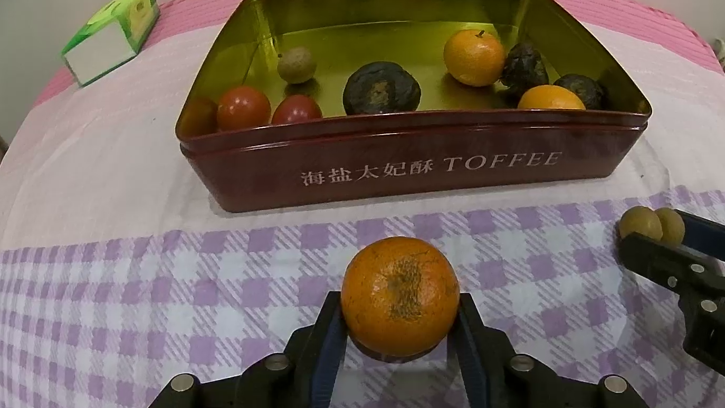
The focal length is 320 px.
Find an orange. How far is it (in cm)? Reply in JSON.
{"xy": [400, 291], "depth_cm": 9.8}
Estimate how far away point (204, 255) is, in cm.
13.3
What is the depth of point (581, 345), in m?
0.118
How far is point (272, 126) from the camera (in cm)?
10.7
